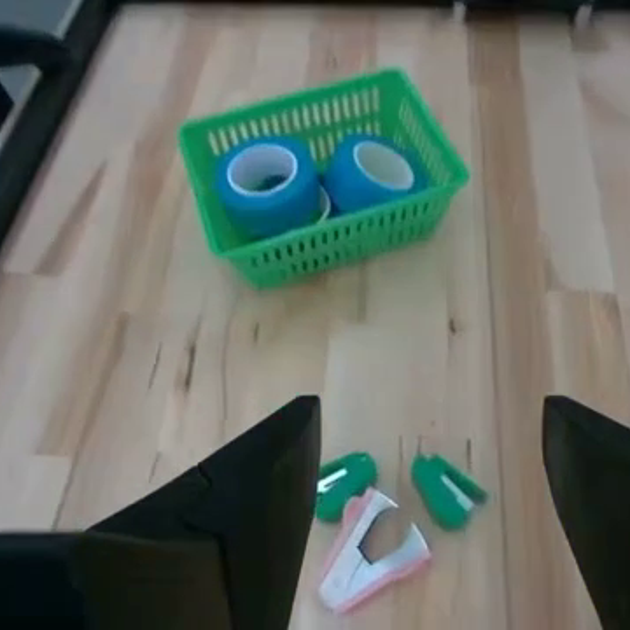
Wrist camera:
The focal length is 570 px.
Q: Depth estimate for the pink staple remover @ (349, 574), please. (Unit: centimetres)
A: 26.7
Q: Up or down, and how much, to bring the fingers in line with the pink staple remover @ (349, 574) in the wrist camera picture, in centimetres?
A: 14.9 down
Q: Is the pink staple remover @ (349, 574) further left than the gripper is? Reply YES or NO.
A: YES
